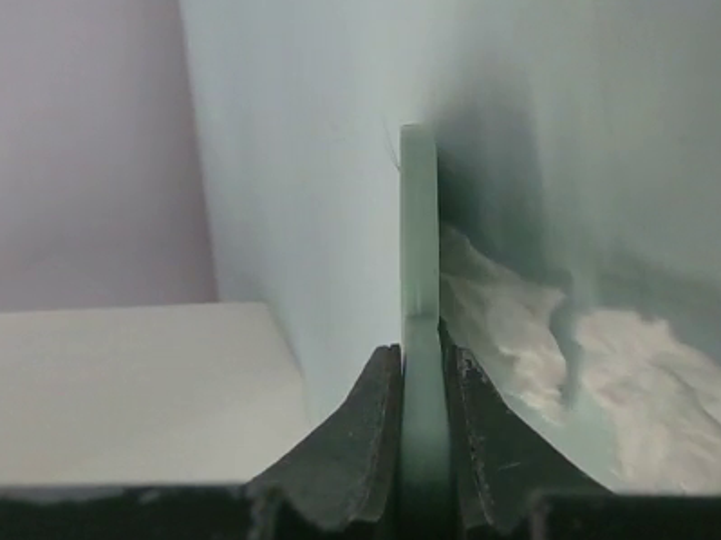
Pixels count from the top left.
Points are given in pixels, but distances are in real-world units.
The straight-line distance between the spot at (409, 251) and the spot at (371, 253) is 15.2 cm.
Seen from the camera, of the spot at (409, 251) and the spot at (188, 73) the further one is the spot at (188, 73).
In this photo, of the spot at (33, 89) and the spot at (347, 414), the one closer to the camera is the spot at (347, 414).
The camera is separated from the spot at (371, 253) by 32.2 cm.
